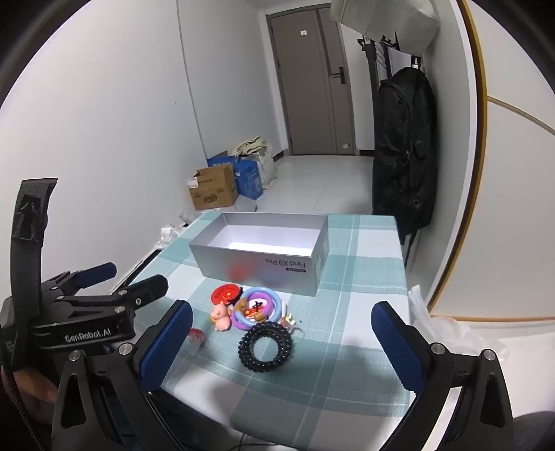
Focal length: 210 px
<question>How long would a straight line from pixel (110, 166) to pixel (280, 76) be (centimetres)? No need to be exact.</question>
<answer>~220 centimetres.</answer>
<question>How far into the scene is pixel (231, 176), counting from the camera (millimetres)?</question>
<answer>~1263 millimetres.</answer>
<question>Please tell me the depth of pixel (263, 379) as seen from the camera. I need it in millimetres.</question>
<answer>~175 millimetres.</answer>
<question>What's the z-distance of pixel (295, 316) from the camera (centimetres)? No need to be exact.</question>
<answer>~24 centimetres.</answer>
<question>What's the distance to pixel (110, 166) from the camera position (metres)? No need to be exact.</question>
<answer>~0.76 metres.</answer>
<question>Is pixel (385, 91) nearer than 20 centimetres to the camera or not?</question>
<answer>No.</answer>
